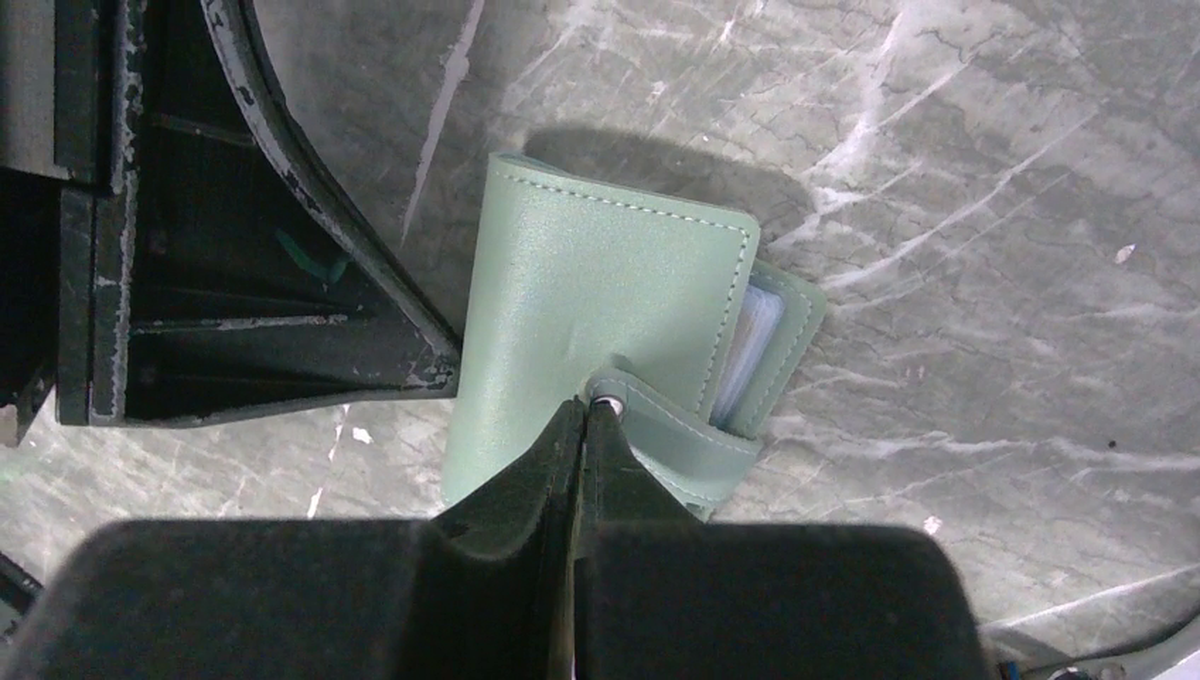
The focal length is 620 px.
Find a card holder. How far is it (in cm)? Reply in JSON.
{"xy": [614, 265], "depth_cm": 14.2}
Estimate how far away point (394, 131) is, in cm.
16.5
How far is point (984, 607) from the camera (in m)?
0.158
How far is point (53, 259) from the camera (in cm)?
10.7
